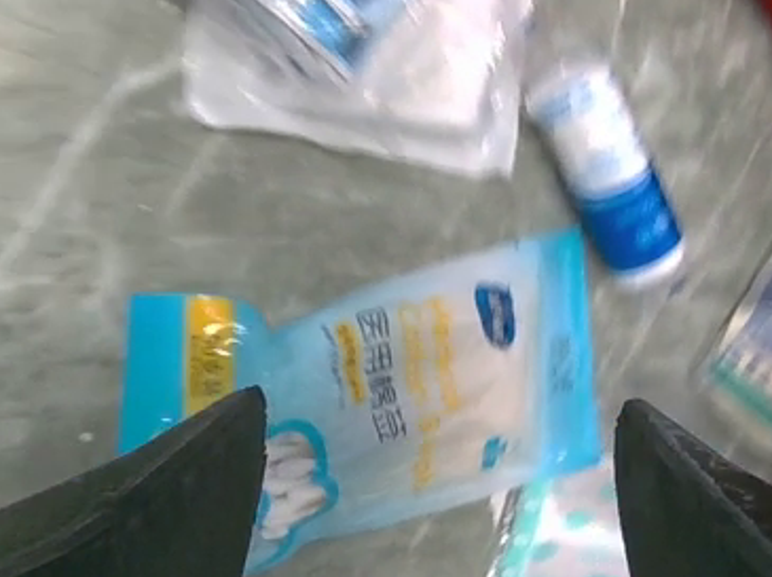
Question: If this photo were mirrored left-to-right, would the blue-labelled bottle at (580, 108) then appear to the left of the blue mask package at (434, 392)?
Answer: Yes.

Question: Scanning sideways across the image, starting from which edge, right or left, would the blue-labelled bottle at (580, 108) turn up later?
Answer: Left.

